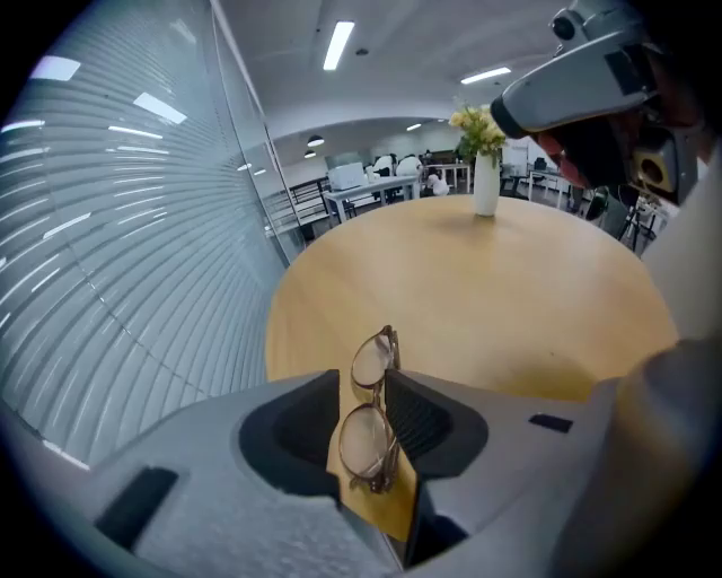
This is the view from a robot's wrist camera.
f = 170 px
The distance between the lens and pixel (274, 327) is 10.4 inches.
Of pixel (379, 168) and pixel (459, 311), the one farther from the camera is pixel (379, 168).
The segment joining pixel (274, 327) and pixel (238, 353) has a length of 6.0 inches.
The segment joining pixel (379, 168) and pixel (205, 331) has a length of 146.3 inches.
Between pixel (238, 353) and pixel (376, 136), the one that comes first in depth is pixel (238, 353).
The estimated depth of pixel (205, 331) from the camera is 9.5 inches.
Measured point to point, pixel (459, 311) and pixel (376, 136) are 227.6 inches apart.
